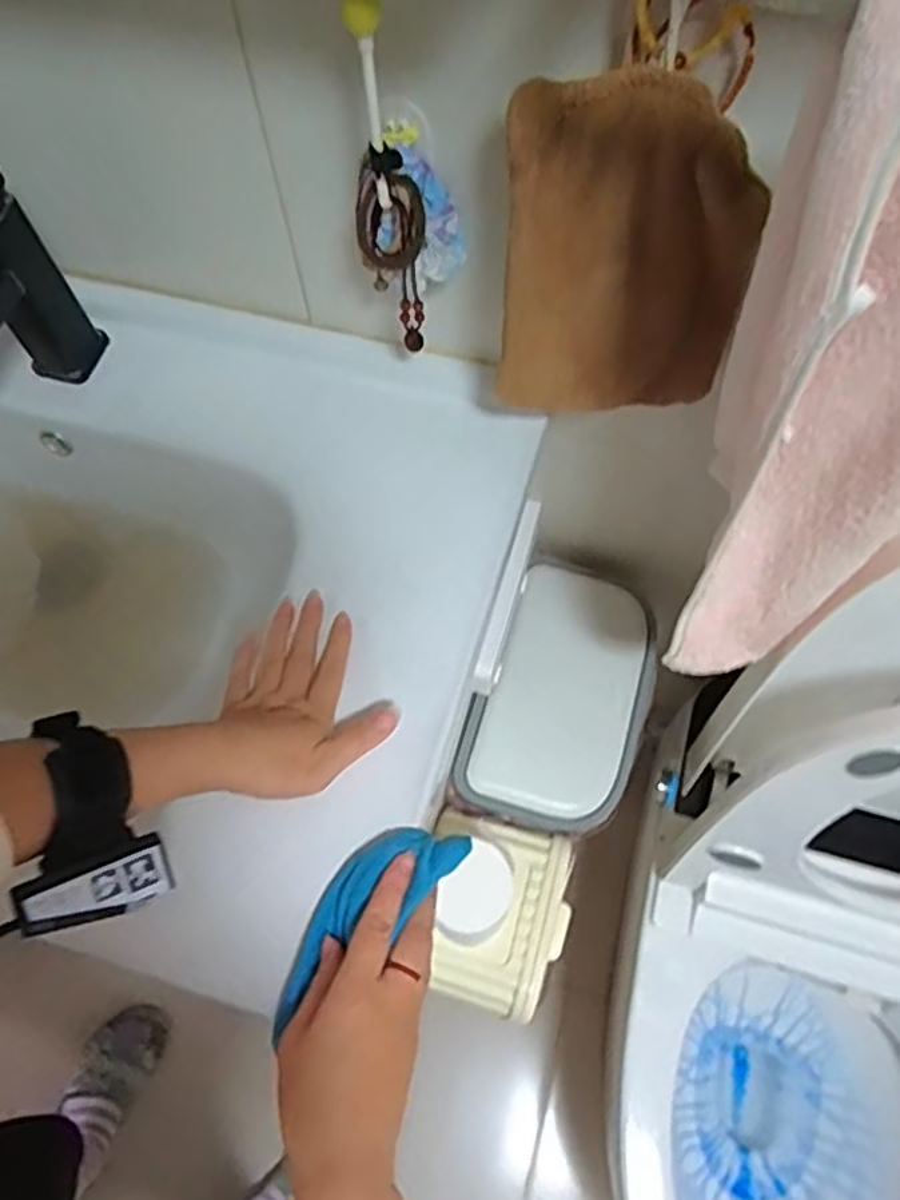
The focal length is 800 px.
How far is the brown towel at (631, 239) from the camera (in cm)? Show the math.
Endpoints: (631, 66), (631, 407)
Real size ≈ 20.2 cm
Size in the image = 407 − 66 = 341 px
Depth = focal length × real size / size in the image = 800 × 20.2 / 341 = 47.4 cm
